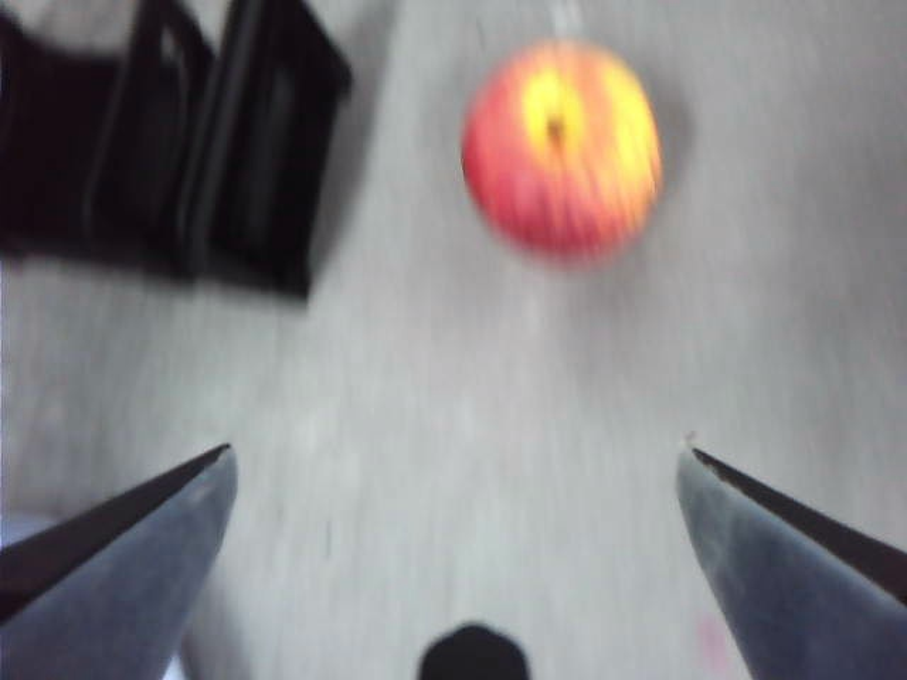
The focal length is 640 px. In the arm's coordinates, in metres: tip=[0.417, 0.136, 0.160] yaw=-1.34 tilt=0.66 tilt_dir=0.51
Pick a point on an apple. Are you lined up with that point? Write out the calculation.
Apple: at (561, 159)
Going straight down, the gripper lands at: (531, 484)
Error right in the image ≈ 0.019 m
Error up in the image ≈ 0.107 m
Image right, in the arm's axes = (cos(yaw), sin(yaw)) = (cos(-1.34), sin(-1.34)) = (0.229, -0.973)
Image up, in the arm's axes = (-sin(yaw), cos(yaw)) = (0.973, 0.229)
Move = error right × image right + error up × image up = 0.019 × (0.229, -0.973) + 0.107 × (0.973, 0.229) = (0.108, 0.006) m
New position = tip + move = (0.417, 0.136) + (0.108, 0.006) = (0.525, 0.142) m
Length of the move = √(0.108² + 0.006²) = 0.108 m
Lined up (within 0.02 m)? 0.108 ≥ 0.02, so no
